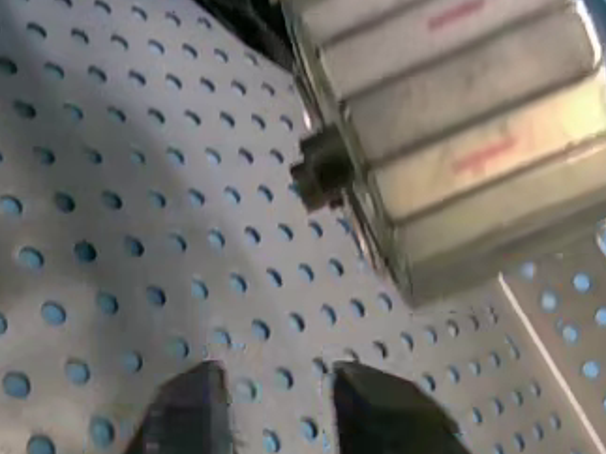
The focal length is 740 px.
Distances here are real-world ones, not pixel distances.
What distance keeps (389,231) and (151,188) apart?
0.119 meters

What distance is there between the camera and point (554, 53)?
100mm

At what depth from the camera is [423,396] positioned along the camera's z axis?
9.0cm

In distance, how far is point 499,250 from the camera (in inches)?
4.07

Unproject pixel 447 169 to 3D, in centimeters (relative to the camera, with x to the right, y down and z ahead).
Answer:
(1.8, -0.7, 10.0)

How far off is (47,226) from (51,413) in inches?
1.94

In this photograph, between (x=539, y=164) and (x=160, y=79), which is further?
(x=160, y=79)

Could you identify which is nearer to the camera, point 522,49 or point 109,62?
point 522,49

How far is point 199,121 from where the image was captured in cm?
24.2

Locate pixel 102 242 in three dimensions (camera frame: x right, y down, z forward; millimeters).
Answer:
(-51, 4, 183)

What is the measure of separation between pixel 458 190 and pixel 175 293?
0.347ft

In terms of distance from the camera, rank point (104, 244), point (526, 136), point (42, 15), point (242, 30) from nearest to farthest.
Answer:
point (526, 136)
point (242, 30)
point (104, 244)
point (42, 15)

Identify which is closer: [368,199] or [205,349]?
[368,199]

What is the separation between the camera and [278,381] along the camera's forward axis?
198 mm

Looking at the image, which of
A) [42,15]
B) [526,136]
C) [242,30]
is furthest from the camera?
[42,15]

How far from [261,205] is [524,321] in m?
0.131

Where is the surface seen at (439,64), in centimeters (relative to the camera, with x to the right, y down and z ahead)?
(1.7, -2.0, 10.0)

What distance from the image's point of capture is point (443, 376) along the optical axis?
0.251 meters

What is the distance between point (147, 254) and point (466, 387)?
124mm

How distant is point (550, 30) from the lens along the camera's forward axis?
0.100 meters

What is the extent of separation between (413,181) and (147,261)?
0.106 meters

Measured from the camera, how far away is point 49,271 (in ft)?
0.546

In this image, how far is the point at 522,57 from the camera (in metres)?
0.100
